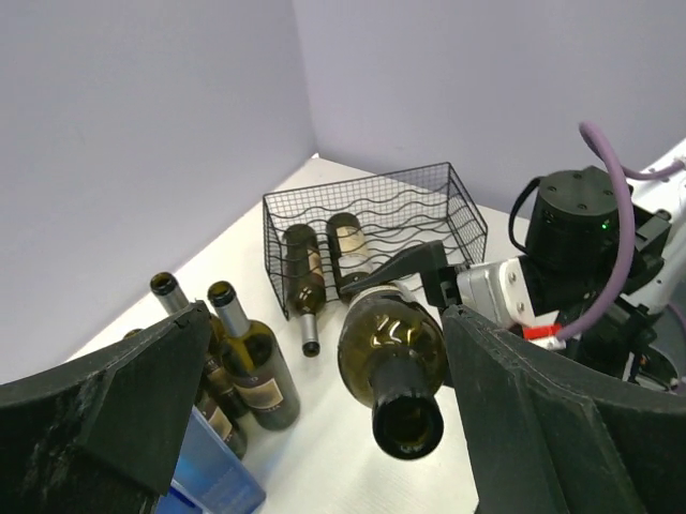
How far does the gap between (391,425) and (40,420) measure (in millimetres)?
136

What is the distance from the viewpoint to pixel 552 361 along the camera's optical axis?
0.09 m

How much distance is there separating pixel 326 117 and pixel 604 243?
2.889 ft

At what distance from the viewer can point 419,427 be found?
175mm

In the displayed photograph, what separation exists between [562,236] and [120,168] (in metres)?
0.70

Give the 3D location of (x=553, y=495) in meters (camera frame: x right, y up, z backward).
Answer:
(0.039, -0.043, -0.077)

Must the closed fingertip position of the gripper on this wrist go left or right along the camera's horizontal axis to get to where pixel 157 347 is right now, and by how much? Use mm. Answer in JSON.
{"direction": "left", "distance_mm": 42}

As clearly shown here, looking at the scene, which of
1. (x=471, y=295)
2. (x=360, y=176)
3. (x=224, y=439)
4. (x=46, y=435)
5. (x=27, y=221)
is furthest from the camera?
(x=360, y=176)

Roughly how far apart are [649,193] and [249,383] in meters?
0.47

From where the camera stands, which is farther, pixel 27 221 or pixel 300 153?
pixel 300 153

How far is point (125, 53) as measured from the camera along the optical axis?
0.66m

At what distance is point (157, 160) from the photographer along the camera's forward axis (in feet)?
2.54

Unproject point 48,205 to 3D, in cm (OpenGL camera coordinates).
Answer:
(-46.3, 8.9, -64.7)

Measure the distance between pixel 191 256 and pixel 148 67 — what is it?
1.271ft

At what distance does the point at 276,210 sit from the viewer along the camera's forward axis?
1.01m

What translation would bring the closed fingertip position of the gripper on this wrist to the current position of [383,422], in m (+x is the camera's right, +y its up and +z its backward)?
(0.022, -0.048, -0.026)

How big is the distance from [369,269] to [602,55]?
20.12 inches

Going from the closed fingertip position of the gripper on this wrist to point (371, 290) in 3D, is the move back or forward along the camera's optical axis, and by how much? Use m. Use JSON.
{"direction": "forward", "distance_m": 0.184}

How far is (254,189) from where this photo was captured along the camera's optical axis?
1.02 meters

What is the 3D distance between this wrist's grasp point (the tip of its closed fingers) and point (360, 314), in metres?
0.12

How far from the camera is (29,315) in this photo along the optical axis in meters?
0.68

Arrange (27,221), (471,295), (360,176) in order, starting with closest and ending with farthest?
1. (471,295)
2. (27,221)
3. (360,176)

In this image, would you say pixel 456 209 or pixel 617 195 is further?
pixel 456 209

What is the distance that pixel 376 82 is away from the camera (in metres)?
0.93

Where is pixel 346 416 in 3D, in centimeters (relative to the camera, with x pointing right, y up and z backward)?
(0.1, -23.4, -63.8)

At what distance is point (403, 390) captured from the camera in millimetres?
177

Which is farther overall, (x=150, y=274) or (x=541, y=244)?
(x=150, y=274)
